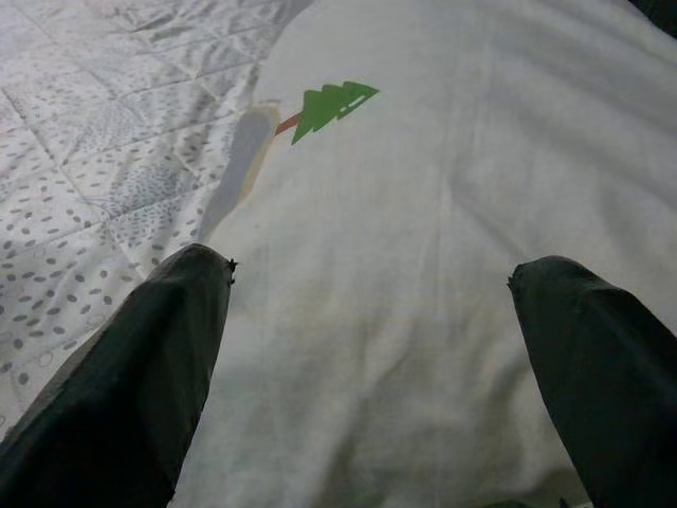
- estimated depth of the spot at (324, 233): 7 in
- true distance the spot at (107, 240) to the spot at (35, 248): 2 in
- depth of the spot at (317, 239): 7 in
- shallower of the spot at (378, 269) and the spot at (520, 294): the spot at (520, 294)
